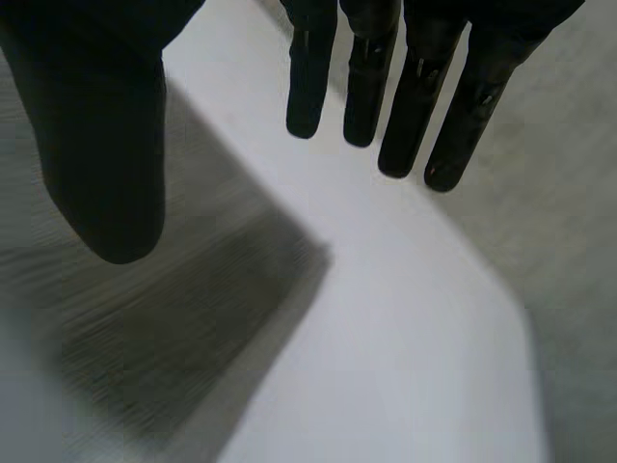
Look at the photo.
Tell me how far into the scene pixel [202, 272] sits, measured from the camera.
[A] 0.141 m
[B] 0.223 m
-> B
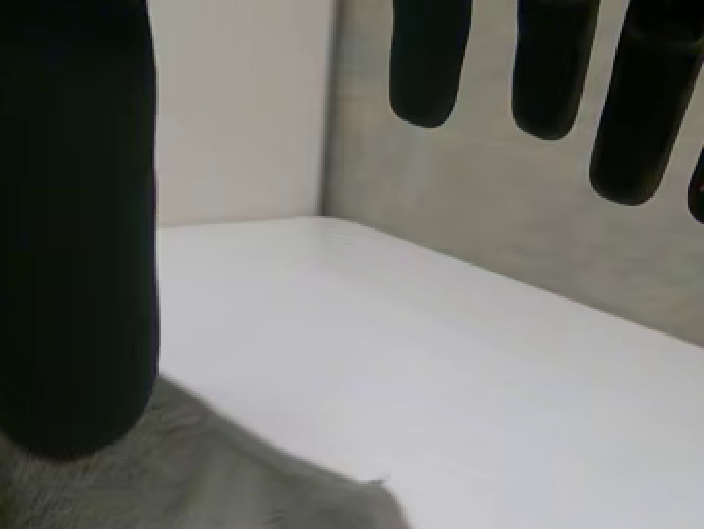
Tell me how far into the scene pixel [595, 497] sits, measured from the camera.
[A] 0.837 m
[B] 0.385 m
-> B
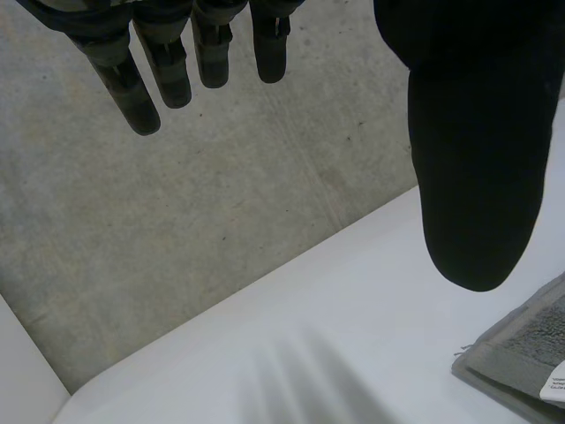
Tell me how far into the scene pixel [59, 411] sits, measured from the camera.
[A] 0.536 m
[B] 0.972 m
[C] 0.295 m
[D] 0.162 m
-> A
